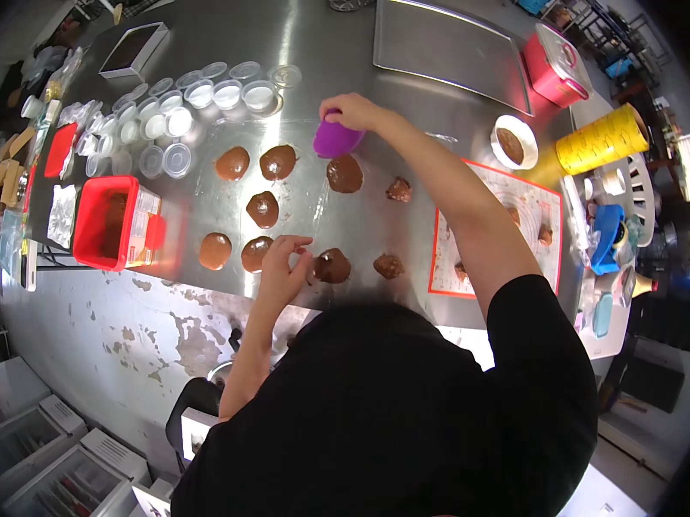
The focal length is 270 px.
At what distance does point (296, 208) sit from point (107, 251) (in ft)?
1.506

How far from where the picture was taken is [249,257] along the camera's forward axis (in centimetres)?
49.0

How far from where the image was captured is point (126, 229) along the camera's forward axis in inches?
14.42

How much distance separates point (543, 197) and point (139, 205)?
37.07 inches

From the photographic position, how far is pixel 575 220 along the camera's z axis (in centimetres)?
54.0

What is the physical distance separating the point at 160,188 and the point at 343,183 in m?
0.437

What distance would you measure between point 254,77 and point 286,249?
46.2 cm

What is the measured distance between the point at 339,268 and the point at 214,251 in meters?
0.252

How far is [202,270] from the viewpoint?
19.29 inches

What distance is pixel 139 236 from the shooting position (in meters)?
0.419

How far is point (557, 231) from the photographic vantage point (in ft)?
1.791

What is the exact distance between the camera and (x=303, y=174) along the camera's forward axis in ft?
1.671

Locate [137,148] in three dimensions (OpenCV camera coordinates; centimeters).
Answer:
(-58.3, -32.0, 53.2)

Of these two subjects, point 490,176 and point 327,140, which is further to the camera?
point 490,176

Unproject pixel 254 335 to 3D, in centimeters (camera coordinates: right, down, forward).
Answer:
(-12.5, 10.8, 34.6)

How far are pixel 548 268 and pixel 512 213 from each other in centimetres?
19.7

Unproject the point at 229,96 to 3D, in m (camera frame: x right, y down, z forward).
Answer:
(-0.245, -0.356, 0.456)

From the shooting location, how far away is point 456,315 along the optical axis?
1.736ft

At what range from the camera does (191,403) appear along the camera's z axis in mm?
667
